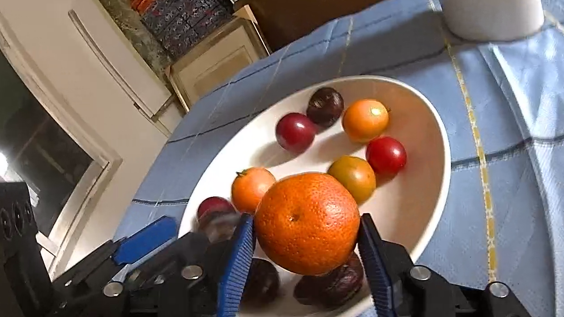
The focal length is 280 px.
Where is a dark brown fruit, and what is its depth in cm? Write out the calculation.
Location: (325, 107)
Edge pixels: (314, 122), (337, 91)
Span in the image = √((337 - 314)² + (122 - 91)²) = 39 px
Actual span ≈ 4.0 cm
Depth = focal length × actual span / span in the image = 280 × 4.0 / 39 = 28.7 cm
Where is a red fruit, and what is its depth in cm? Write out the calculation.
Location: (385, 151)
Edge pixels: (374, 138), (398, 172)
Span in the image = √((398 - 374)² + (172 - 138)²) = 42 px
Actual span ≈ 3.0 cm
Depth = focal length × actual span / span in the image = 280 × 3.0 / 42 = 20.0 cm
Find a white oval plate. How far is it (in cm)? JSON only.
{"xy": [405, 206], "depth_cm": 17.5}
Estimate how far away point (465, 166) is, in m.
0.179
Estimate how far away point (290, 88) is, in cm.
43.6
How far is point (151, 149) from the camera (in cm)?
132.7
